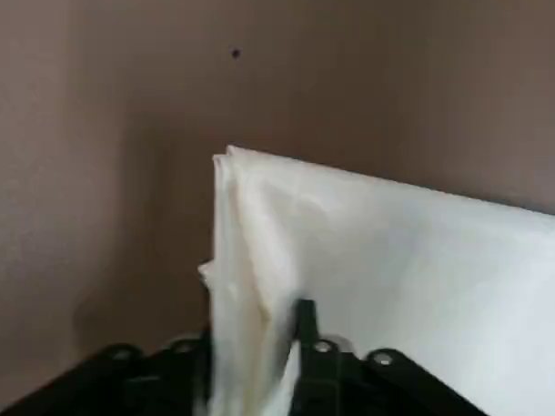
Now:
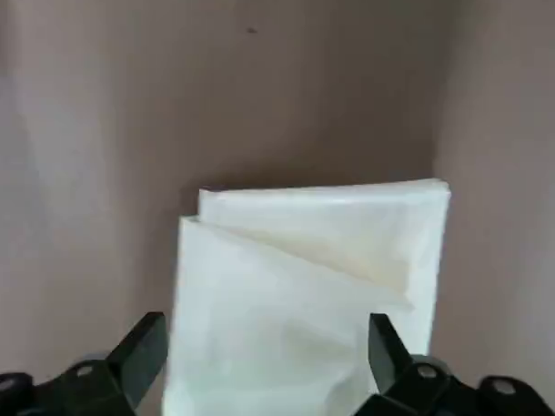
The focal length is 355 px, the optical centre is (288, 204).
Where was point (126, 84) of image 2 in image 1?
[0, 104]
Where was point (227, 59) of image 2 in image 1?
[191, 89]
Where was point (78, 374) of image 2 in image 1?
on the gripper
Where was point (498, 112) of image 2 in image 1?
[522, 198]
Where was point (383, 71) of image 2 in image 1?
[402, 135]
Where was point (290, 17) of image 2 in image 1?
[289, 46]
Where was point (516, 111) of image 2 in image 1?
[539, 198]
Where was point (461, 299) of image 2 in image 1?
out of view
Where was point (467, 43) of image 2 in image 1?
[489, 113]
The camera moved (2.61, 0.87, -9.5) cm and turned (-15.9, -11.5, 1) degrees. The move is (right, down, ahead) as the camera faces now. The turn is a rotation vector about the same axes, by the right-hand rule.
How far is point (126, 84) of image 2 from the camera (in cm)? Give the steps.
In image 1: (0, 104)
Lens distortion: small
With the camera's turn undone = (0, 104) rotated by (15.9, 11.5, -1) degrees = (76, 13)
Shift in y = 13 - 84 = -71 px
Pixels from centre = 13 - 204 = -191 px
Depth = (focal length * move down - pixels from centre * move ahead) / shift = (355 * 0.87 - (-191) * (-9.5)) / (-71) = (308.85 - 1814.5) / (-71) = -1505.65 / (-71) = 21.2 cm
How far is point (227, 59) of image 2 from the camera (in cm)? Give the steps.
In image 1: (191, 89)
Lens distortion: small
With the camera's turn undone = (191, 89) rotated by (15.9, 11.5, -1) degrees = (254, -26)
Shift in y = -26 - 59 = -85 px
Pixels from centre = -26 - 204 = -230 px
Depth = (focal length * move down - pixels from centre * move ahead) / shift = (355 * 0.87 - (-230) * (-9.5)) / (-85) = (308.85 - 2185) / (-85) = -1876.15 / (-85) = 22.1 cm
